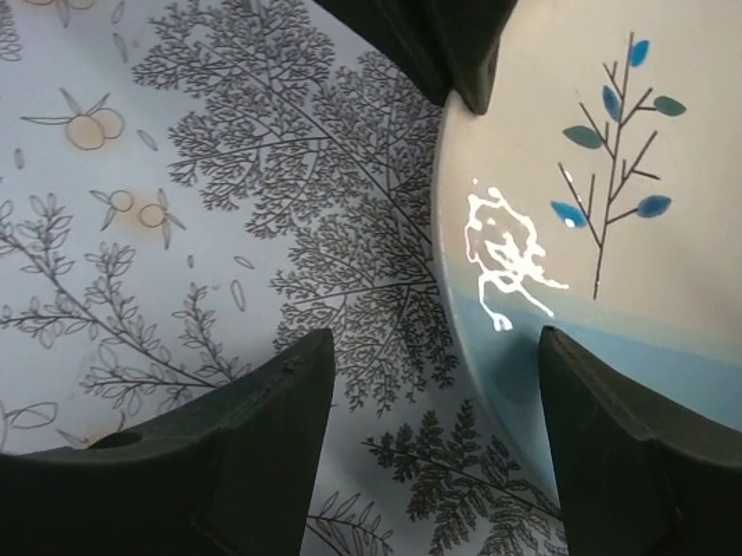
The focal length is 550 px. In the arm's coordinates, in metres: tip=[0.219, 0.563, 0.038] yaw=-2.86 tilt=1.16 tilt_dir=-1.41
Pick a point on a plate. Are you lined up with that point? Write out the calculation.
Plate: pixel (663, 193)
Going straight down, the gripper lands at: (421, 350)
Error right in the picture ~ 0.079 m
Error up in the picture ~ 0.053 m
Picture right, in the arm's axes = (cos(yaw), sin(yaw)) = (cos(-2.86), sin(-2.86)) = (-0.961, -0.278)
Picture up, in the arm's axes = (-sin(yaw), cos(yaw)) = (0.278, -0.961)
Move = error right * picture right + error up * picture up = 0.079 * (-0.961, -0.278) + 0.053 * (0.278, -0.961) = (-0.061, -0.073) m
Goal = tip + move = (0.219, 0.563) + (-0.061, -0.073) = (0.158, 0.490) m
Length of the move = sqrt((-0.061)**2 + (-0.073)**2) = 0.095 m
Lined up (within 0.02 m)? 0.095 >= 0.02, so no
